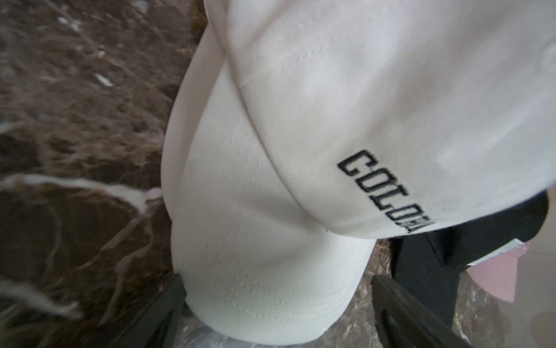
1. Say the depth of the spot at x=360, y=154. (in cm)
Maybe 7.6 cm.
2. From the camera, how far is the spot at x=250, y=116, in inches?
It's roughly 3.3 in from the lens.
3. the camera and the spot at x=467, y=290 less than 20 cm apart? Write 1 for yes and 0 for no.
0
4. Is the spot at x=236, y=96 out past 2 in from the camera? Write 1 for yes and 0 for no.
1
